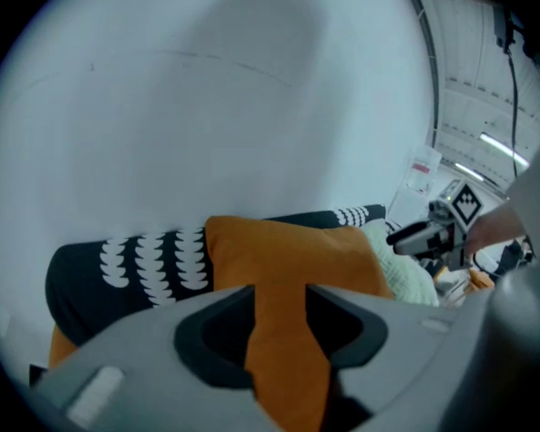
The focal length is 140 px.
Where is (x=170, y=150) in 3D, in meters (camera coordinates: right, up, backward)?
(-0.183, 0.121, -0.210)

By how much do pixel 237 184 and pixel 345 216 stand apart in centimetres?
53.0

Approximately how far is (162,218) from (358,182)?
816 millimetres

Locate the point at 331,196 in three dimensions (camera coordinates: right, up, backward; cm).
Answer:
(26.2, 8.6, -55.9)

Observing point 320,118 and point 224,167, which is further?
point 320,118

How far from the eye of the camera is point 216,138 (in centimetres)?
24.5

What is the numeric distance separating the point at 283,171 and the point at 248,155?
0.381 ft

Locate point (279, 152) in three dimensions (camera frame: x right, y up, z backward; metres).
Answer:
(0.023, 0.163, -0.335)

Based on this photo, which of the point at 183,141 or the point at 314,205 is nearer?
the point at 183,141

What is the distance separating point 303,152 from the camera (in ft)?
1.231

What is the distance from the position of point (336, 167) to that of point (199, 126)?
474mm

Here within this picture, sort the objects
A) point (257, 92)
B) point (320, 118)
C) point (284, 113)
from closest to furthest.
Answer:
point (257, 92), point (284, 113), point (320, 118)

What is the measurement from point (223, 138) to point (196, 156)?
0.065m

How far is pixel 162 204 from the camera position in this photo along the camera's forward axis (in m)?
0.244

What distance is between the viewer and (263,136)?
29.3 cm

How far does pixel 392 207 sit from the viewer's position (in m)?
1.423

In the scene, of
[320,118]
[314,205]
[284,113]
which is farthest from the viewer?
[314,205]

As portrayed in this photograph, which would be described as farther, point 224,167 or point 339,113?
point 339,113

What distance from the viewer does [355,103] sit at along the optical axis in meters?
0.376

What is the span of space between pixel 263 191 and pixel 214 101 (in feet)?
0.781

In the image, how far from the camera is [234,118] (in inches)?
9.50

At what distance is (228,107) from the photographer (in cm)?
22.4

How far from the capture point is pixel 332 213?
1.872 feet
